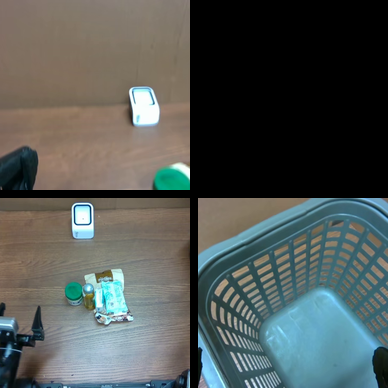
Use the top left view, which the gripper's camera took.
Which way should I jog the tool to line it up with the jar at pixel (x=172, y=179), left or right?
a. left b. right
b
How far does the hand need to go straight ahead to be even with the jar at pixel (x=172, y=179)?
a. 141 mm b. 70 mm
a
